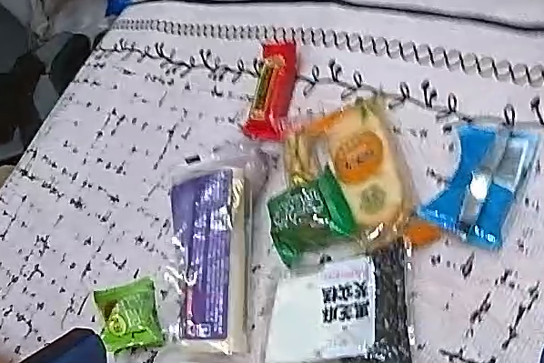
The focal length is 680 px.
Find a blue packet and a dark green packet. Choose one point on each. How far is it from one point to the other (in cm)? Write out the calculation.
Blue packet: at (495, 157), depth ~ 33.0 cm
Dark green packet: at (308, 215), depth ~ 35.5 cm
Difference across the image ~ 9.7 cm
Depth difference = 35.5 - 33.0 = 2.5 cm
Straight-line distance = sqrt(difference across the image**2 + depth difference**2) = sqrt(9.7**2 + 2.5**2) = 10.0 cm
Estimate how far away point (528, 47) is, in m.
0.364
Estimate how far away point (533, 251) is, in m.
0.310
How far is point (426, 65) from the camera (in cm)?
39.8
